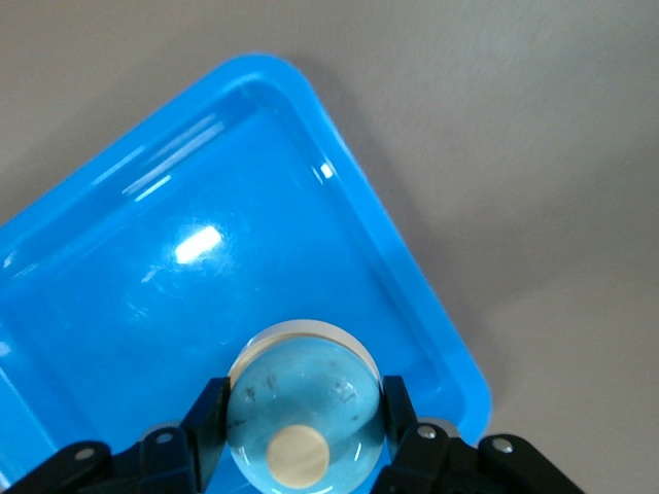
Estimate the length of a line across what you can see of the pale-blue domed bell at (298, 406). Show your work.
Real size: about 5.3 cm
Opposite edges: (228, 406), (382, 406)
Size in pixels = 382 - 228 = 154 px
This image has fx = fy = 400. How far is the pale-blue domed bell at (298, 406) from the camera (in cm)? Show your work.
Depth = focal length * real size / size in pixels = 400 * 5.3 / 154 = 13.8 cm
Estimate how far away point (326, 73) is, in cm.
24.2
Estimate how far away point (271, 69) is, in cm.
21.4
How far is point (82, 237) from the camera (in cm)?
27.0
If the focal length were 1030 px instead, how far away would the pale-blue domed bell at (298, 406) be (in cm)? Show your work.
Depth = focal length * real size / size in pixels = 1030 * 5.3 / 154 = 35.4 cm
